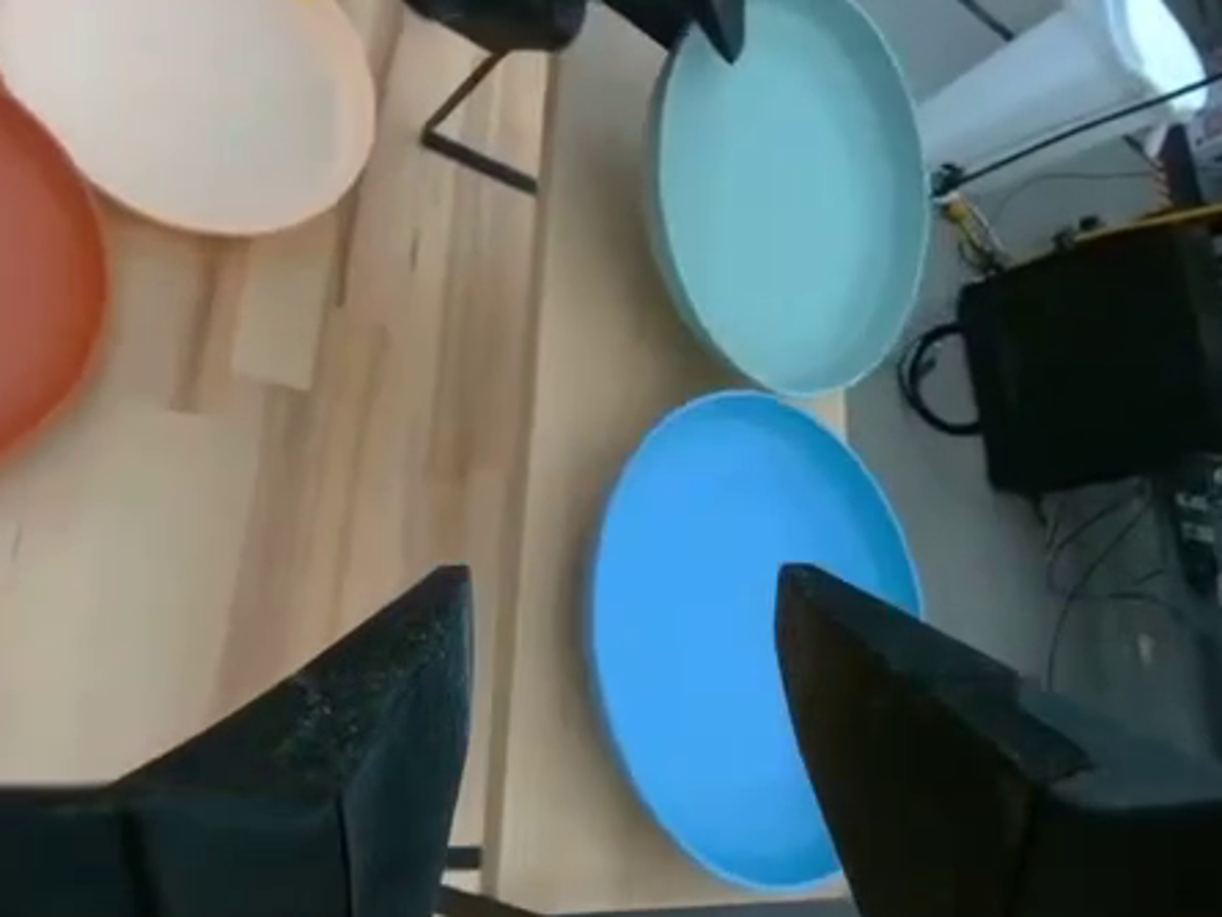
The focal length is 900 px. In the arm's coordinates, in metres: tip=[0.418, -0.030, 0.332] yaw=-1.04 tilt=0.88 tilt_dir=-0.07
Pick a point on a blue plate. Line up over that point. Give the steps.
Blue plate: pixel (751, 495)
Spot straight below the gripper: (121, 706)
Gap right in the picture ≈ 0.214 m
Gap up in the picture ≈ 0.090 m
Picture right, in the arm's axes = (cos(yaw), sin(yaw)) = (cos(-1.04), sin(-1.04)) = (0.506, -0.862)
Picture up, in the arm's axes = (-sin(yaw), cos(yaw)) = (0.862, 0.506)
Move = gap right · picture right + gap up · picture up = 0.214 · (0.506, -0.862) + 0.090 · (0.862, 0.506) = (0.186, -0.139) m
Target = tip + move = (0.418, -0.030) + (0.186, -0.139) = (0.604, -0.169) m
Length of the move = √(0.186² + (-0.139)²) = 0.232 m
Lined up before moving (within 0.02 m)? 0.232 ≥ 0.02, so no
